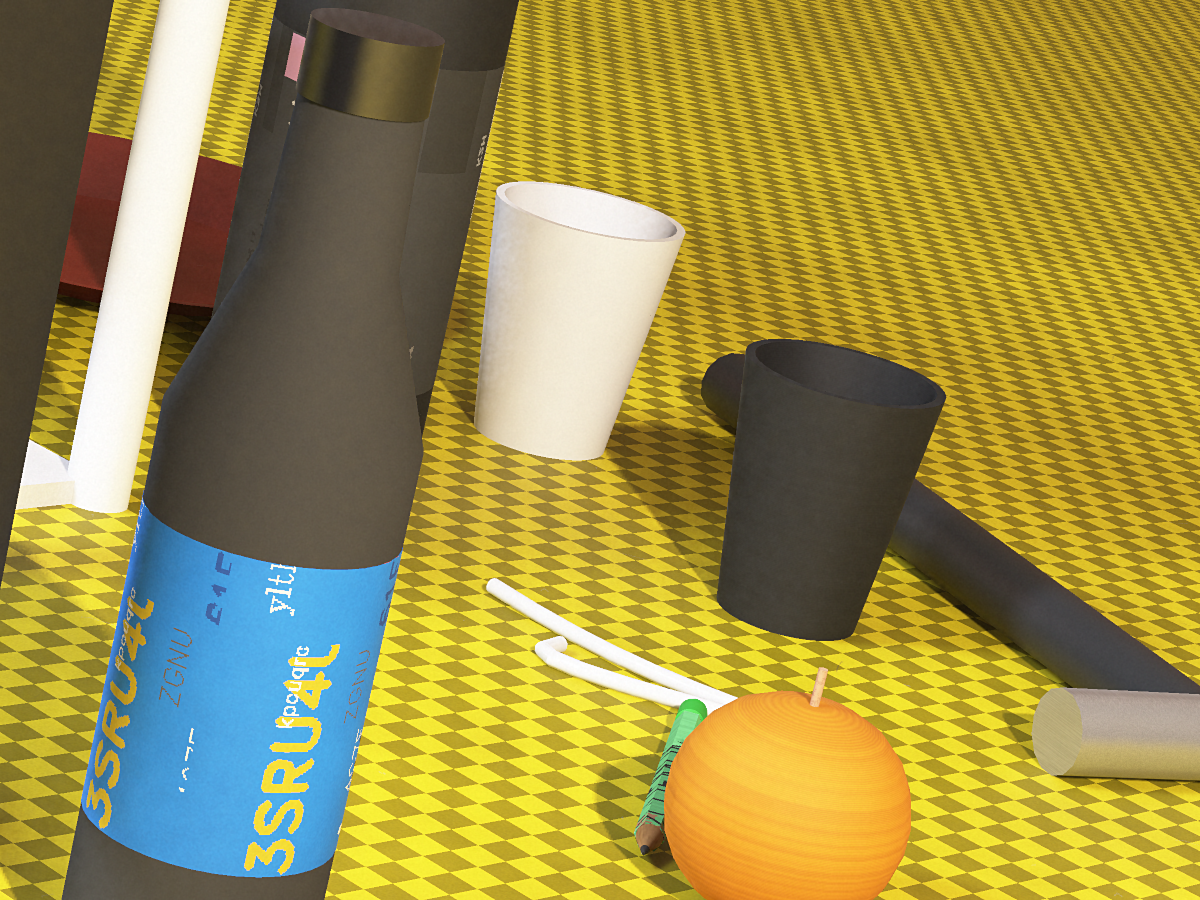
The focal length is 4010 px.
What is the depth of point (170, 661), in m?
0.893
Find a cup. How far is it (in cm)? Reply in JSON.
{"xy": [567, 314], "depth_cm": 139.2}
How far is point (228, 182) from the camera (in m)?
1.633
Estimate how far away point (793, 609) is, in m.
1.280
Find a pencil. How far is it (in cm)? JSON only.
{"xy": [654, 802], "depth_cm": 109.5}
